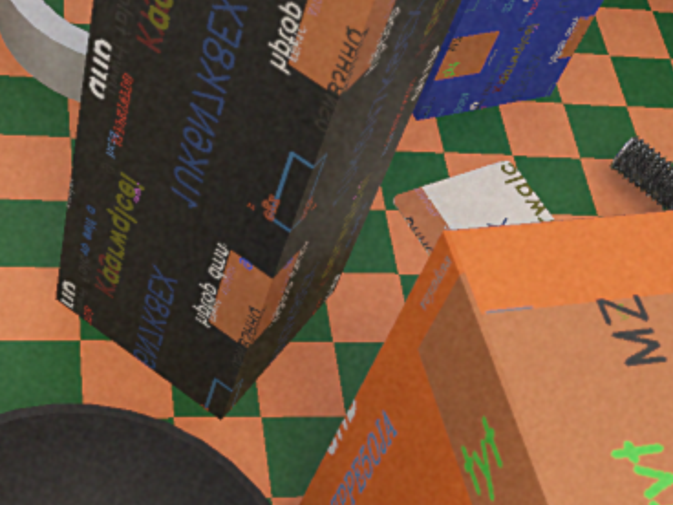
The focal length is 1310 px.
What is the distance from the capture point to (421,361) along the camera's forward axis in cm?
27.7

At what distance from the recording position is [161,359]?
40.0cm

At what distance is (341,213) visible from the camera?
37.0cm

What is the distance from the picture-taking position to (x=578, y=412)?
0.24 meters

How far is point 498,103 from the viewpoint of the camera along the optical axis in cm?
51.3
